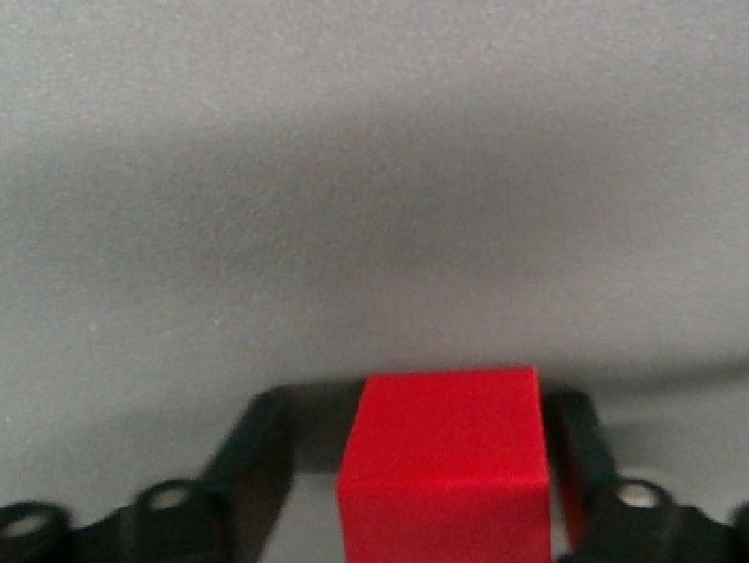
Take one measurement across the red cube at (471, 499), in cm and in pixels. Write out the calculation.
Physical span ~ 3.4 cm
Edges: (339, 503), (548, 498)
Span in the image = sqrt((548 - 339)**2 + (503 - 498)**2) = 209 px
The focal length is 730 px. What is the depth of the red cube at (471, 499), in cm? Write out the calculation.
Depth = focal length * physical span / span in the image = 730 * 3.4 / 209 = 11.9 cm
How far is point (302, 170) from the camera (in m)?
0.139
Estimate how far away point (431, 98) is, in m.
0.135
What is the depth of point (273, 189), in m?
0.140
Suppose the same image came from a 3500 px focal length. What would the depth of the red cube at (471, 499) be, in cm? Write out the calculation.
Depth = focal length * physical span / span in the image = 3500 * 3.4 / 209 = 56.9 cm
